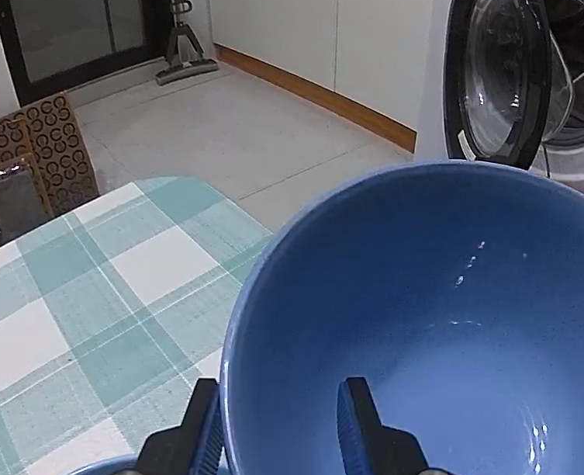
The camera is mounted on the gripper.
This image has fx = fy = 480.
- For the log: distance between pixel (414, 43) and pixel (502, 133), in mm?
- Roughly 420 millimeters in a straight line.
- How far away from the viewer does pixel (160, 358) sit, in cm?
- I'd estimate 34.4 centimeters.
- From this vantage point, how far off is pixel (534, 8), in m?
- Maybe 0.560 meters.
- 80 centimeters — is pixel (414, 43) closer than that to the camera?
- no
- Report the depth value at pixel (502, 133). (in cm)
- 92.6 centimeters.
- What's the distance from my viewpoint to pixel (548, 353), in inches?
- I'd estimate 7.1 inches.
